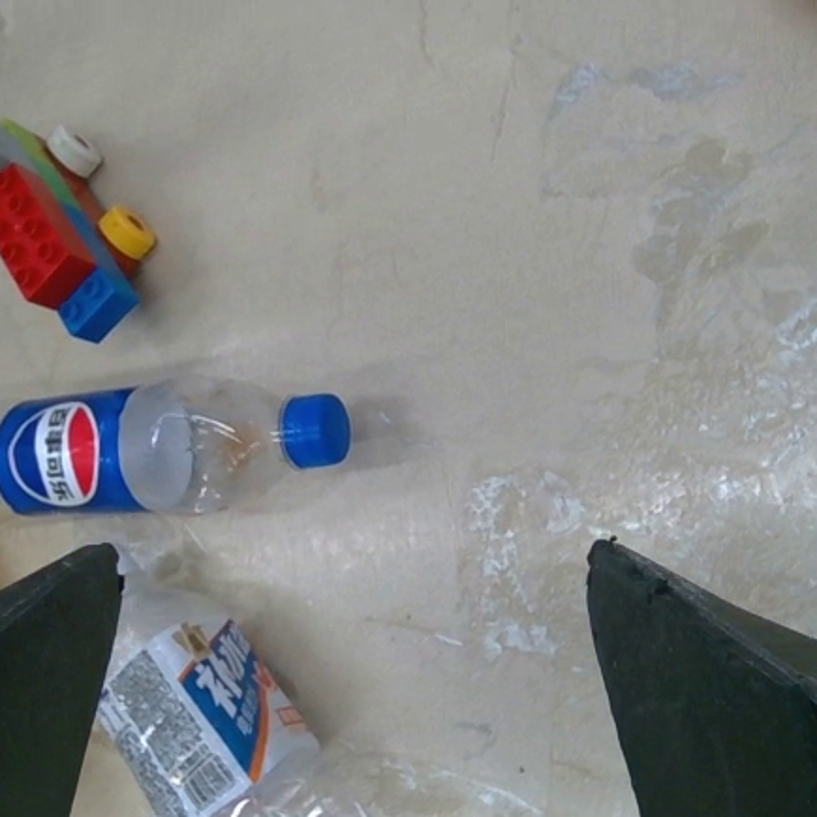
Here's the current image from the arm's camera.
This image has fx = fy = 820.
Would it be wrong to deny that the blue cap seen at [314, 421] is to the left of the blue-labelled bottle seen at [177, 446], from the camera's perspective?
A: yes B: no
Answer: B
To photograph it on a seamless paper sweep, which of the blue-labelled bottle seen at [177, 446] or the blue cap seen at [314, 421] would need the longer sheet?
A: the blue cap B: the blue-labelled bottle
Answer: B
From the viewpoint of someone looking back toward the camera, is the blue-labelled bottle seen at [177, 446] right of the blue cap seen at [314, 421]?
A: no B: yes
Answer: B
